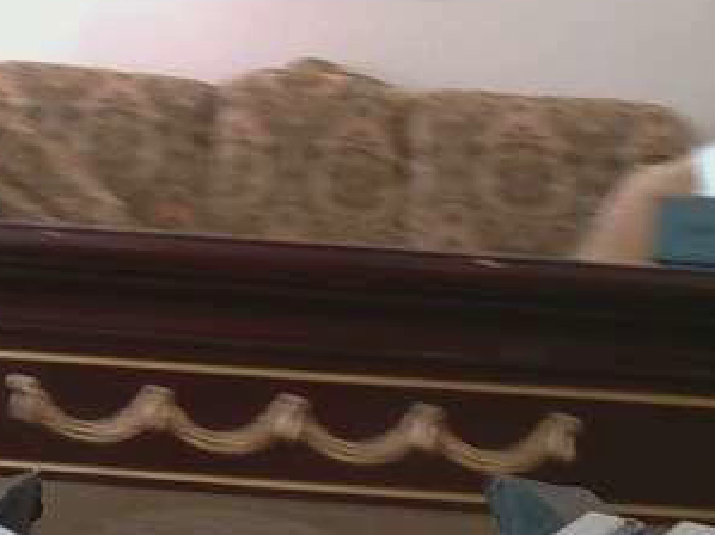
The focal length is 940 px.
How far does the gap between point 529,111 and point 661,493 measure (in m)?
1.945

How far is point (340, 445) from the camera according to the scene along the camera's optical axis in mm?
766

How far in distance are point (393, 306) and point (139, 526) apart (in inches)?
38.83

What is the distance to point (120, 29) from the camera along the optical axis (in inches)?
110.64

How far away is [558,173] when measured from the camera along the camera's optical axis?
2581mm

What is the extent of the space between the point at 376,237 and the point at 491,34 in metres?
0.815

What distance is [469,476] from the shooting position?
77.8 cm

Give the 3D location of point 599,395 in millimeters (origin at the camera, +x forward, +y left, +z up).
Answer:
(782, -190, -102)

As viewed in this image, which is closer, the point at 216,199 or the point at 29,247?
the point at 29,247

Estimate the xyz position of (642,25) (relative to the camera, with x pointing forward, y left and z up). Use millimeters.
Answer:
(2945, -838, 726)

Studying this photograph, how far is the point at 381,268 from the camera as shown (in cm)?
72.2

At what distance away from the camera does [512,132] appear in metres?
2.598

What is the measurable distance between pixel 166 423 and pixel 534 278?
0.313m

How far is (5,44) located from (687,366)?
2.526 m

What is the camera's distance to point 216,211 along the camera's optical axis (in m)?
2.518

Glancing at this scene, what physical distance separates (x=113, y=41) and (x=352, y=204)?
935 millimetres

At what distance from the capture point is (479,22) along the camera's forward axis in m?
2.906

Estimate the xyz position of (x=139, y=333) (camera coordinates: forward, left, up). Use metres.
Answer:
(0.741, 0.176, -0.053)

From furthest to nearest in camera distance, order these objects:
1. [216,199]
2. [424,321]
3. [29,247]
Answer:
[216,199], [424,321], [29,247]

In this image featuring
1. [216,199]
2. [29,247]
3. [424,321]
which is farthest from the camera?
[216,199]

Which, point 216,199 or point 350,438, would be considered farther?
point 216,199

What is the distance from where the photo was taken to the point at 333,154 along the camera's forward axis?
2.569 metres

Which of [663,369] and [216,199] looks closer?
[663,369]
